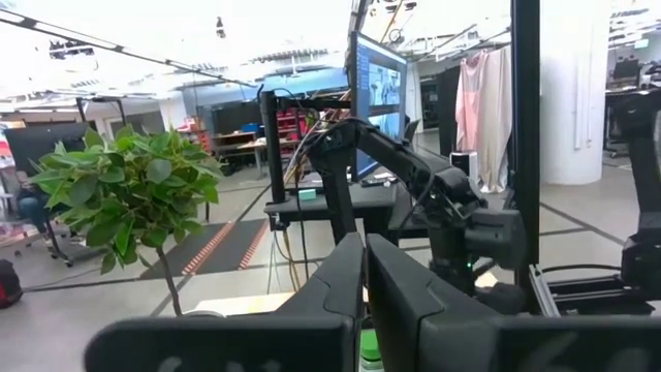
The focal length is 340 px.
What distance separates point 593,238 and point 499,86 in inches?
73.28

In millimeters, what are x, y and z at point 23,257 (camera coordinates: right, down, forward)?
(-3642, 805, 3886)

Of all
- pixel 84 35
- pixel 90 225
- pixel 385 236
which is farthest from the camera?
pixel 84 35

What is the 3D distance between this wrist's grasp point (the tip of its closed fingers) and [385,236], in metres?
1.026

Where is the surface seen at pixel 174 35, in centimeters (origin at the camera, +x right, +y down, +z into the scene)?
(-203.9, -196.3, 424.1)

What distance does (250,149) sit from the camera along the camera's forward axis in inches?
211.08

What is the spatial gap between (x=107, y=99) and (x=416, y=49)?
4.415 meters

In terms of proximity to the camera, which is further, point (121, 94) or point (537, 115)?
point (121, 94)

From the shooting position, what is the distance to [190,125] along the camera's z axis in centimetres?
511.1

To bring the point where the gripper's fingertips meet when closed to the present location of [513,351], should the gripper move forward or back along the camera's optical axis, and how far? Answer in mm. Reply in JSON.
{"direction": "back", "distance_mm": 74}

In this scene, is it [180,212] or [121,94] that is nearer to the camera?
[180,212]

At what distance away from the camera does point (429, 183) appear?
1.583 feet

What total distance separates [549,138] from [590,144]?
405 mm

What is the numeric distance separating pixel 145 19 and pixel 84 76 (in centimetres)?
143.8

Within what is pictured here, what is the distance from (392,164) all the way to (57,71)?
5.475 meters

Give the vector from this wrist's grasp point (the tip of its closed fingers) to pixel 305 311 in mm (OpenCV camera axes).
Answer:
(-15, 3, -50)

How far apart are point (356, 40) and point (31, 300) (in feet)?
11.688

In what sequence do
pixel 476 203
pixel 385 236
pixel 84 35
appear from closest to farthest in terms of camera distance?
1. pixel 476 203
2. pixel 385 236
3. pixel 84 35

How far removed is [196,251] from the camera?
3.361 meters

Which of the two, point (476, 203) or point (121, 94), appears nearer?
point (476, 203)

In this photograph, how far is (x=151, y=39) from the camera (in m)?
4.071

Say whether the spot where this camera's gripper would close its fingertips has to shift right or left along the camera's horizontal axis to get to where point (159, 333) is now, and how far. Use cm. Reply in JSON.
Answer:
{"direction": "left", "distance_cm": 2.8}

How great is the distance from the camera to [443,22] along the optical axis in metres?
4.686

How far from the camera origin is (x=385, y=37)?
15.714 feet

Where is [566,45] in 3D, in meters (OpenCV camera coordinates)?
(2.411, -1.481, 3.421)

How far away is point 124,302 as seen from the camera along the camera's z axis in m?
2.621

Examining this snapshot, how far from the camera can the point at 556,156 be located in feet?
12.437
